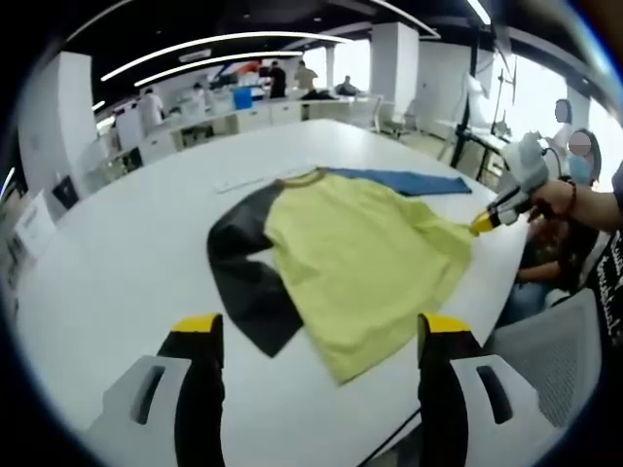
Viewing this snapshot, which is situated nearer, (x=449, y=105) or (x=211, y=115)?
(x=211, y=115)

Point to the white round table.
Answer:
(127, 263)

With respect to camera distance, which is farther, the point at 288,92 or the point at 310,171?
the point at 288,92

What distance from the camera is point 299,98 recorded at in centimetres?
237.0

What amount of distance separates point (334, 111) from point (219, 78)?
403.2 centimetres

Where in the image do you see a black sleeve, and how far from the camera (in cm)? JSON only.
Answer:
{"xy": [244, 263], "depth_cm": 28.8}

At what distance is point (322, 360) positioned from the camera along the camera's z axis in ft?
0.62

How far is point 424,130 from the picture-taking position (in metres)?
4.07

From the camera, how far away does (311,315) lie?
228 millimetres

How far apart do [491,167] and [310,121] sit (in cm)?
335.4

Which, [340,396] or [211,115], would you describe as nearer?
[340,396]

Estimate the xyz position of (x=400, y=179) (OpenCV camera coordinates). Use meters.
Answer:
(0.215, -0.135, 0.507)

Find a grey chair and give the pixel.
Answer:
[555,361]

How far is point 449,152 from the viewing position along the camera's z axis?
200.3 cm

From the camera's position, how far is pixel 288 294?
0.25 meters

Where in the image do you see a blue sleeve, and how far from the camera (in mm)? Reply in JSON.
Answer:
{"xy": [409, 181], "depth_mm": 501}

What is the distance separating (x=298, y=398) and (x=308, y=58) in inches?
268.84

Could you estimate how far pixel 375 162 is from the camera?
23.40 inches

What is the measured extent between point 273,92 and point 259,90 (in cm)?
115.1

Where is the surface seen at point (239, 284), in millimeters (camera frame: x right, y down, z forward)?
(-108, 74, 262)

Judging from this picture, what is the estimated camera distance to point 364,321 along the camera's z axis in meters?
0.22

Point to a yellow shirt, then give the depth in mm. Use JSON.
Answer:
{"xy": [360, 253], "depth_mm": 309}
